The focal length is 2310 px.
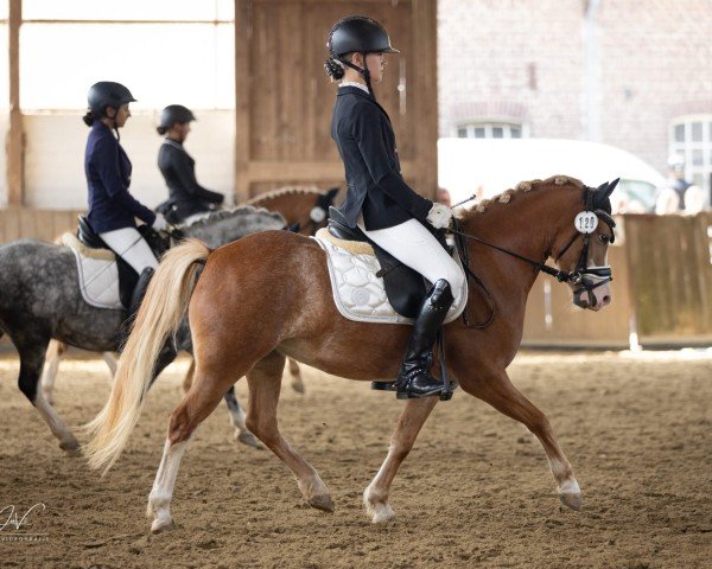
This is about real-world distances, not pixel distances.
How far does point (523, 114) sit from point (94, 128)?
35939mm

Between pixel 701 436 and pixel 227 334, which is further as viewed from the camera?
pixel 701 436

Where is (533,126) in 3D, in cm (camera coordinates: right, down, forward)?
(387, -345, 5041)

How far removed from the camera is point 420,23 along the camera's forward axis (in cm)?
2902

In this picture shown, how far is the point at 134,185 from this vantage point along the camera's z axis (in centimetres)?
2911

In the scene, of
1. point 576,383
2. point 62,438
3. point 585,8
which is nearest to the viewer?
point 62,438

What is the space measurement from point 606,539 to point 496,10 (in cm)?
4006

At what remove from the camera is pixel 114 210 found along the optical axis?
14.7 meters

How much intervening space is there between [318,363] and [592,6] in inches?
1548

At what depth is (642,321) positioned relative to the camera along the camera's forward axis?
93.9 feet

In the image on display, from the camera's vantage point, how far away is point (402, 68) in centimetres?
2931

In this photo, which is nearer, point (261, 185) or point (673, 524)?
point (673, 524)

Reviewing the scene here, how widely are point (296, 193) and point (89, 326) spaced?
6673 mm

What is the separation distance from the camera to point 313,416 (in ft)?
59.1

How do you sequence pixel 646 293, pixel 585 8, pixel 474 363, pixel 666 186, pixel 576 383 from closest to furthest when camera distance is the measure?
1. pixel 474 363
2. pixel 576 383
3. pixel 646 293
4. pixel 666 186
5. pixel 585 8

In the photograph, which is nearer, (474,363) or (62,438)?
(474,363)

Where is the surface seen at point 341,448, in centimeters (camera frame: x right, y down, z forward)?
(-10, 107, 1509)

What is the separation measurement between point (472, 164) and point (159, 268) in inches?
1401

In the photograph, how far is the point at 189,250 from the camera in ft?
35.8

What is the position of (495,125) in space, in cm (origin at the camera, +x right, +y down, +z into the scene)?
(303, -347, 5031)

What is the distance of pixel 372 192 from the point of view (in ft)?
35.7

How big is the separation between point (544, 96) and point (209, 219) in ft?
111

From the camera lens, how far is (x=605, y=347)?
1136 inches
